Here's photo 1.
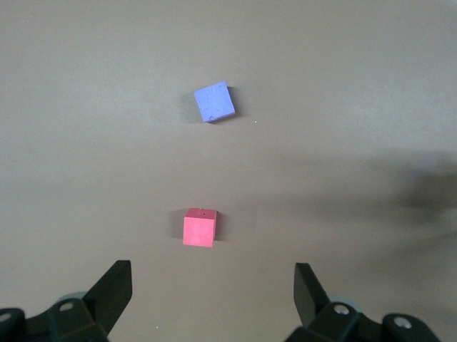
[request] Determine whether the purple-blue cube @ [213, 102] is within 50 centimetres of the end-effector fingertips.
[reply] Yes.
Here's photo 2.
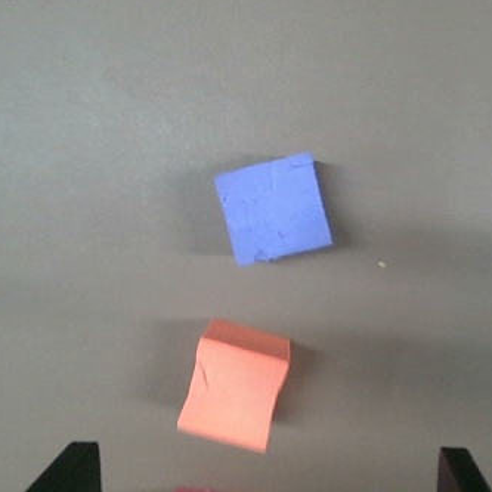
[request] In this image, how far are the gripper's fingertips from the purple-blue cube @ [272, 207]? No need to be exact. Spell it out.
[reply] Twenty-one centimetres.
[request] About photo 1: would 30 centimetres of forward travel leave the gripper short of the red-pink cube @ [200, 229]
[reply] Yes.
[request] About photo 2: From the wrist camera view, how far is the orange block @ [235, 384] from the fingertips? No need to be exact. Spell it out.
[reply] Twenty-one centimetres.
